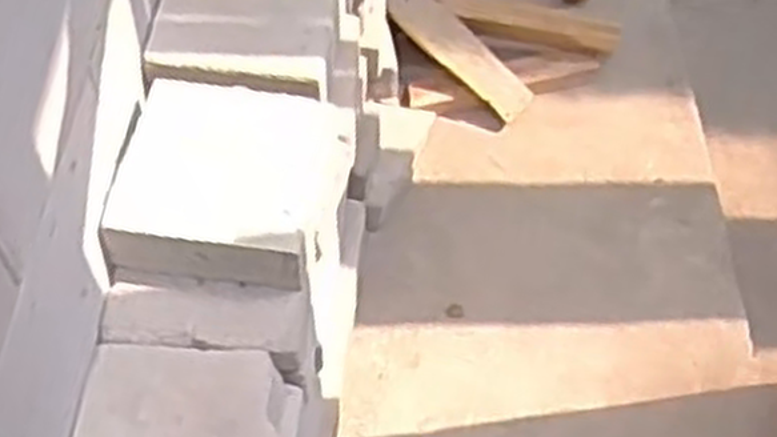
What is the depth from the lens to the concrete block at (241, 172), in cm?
114.4
